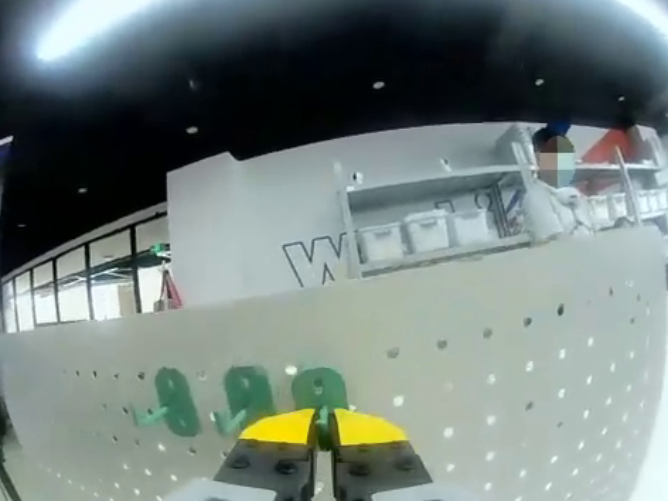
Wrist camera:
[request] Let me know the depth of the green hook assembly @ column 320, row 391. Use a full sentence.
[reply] Relative to the camera, the green hook assembly @ column 320, row 391 sits at a depth of 14.4 cm.
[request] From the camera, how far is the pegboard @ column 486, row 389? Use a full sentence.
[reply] The image puts the pegboard @ column 486, row 389 at a depth of 13.2 cm.
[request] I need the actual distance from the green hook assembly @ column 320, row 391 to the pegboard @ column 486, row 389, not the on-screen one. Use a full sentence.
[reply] Taking depth into account, the green hook assembly @ column 320, row 391 and the pegboard @ column 486, row 389 are 8.9 cm apart.
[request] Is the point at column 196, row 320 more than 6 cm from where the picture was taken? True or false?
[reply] True.
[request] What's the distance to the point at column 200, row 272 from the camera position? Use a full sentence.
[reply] The depth of the point at column 200, row 272 is 257.8 cm.
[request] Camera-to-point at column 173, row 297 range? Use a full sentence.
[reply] The camera sees the point at column 173, row 297 at a depth of 243.3 cm.
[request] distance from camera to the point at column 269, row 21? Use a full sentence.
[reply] The point at column 269, row 21 appears at a camera distance of 146.1 cm.
